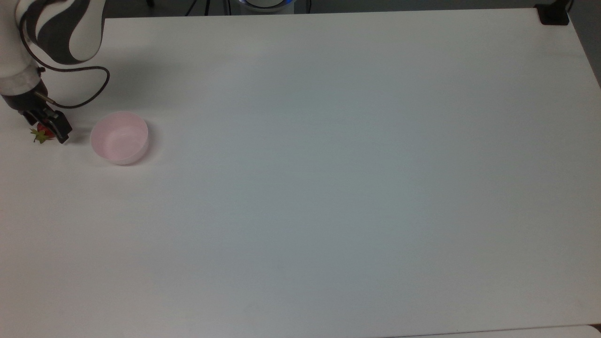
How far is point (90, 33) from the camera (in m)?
0.696
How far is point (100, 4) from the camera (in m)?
0.697
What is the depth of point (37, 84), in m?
0.784
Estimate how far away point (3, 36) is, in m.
0.661
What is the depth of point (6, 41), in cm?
66.9
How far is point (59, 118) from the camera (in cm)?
83.0
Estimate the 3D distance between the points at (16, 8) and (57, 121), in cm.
22.4
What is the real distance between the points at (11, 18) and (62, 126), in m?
0.231
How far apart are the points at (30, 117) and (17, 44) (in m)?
0.261
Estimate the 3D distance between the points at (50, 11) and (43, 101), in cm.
21.1
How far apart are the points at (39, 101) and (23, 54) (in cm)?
10.9
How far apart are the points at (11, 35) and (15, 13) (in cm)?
3.8
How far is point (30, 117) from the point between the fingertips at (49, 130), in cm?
4.4
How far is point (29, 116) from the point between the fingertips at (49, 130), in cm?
4.6
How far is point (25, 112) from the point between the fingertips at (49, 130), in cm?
5.7
